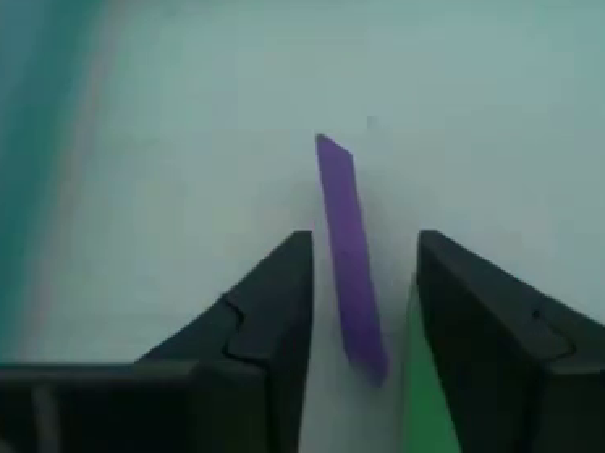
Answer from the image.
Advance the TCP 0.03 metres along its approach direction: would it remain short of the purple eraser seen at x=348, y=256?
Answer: Nope.
